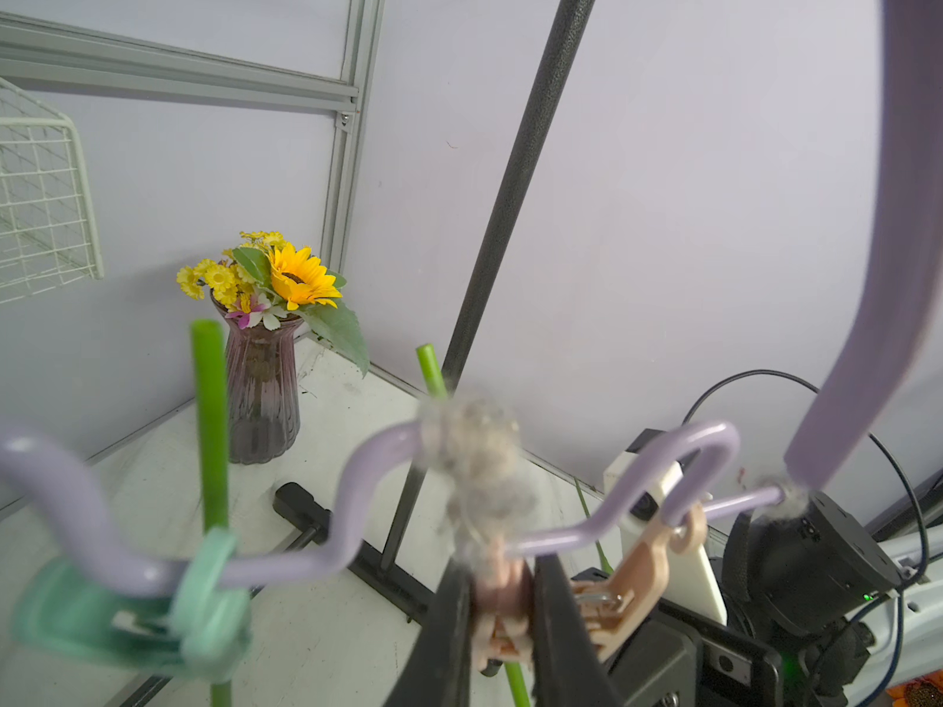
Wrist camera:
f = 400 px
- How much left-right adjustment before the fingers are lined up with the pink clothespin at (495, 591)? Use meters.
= 0.002 left
